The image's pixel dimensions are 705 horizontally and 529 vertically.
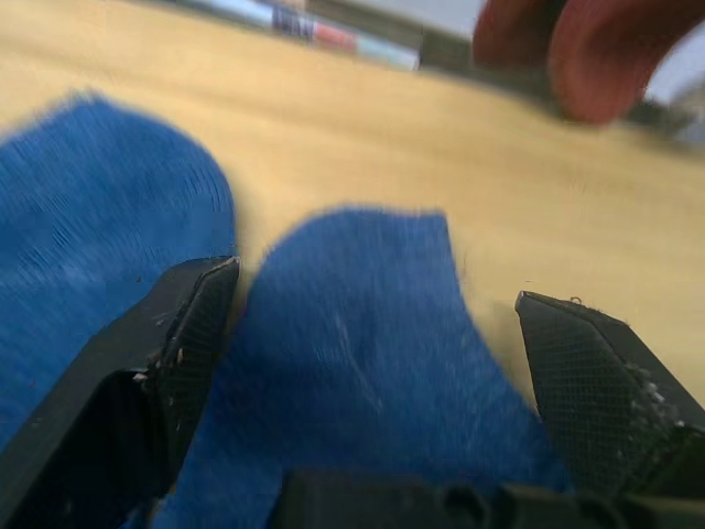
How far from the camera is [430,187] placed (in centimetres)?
13.5

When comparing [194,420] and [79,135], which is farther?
[79,135]

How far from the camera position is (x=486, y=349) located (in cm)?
10.5

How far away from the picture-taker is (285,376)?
9.3 cm

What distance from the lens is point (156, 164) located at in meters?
0.111

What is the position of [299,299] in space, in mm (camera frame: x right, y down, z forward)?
(-13, 9, 102)

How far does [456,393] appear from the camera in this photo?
9.9 cm

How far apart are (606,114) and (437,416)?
5.09 inches

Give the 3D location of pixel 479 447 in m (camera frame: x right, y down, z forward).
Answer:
(0.027, 0.040, 0.093)

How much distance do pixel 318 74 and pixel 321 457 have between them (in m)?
0.123

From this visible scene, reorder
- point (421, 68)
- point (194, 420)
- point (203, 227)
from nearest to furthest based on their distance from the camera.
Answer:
1. point (194, 420)
2. point (203, 227)
3. point (421, 68)

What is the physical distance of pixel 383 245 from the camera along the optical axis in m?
0.115

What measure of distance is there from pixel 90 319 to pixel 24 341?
0.013 metres

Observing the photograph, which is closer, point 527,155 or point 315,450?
point 315,450

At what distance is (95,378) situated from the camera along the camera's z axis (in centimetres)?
5.7

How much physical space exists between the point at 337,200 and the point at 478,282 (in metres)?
0.046

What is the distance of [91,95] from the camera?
0.407 feet

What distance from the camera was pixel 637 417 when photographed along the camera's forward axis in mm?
64

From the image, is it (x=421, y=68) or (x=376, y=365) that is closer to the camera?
(x=376, y=365)

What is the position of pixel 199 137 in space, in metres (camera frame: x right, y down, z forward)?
(-0.045, -0.037, 0.127)

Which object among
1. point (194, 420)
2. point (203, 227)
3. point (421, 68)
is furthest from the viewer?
point (421, 68)

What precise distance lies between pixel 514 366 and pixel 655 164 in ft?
0.332

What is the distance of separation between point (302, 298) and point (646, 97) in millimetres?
152
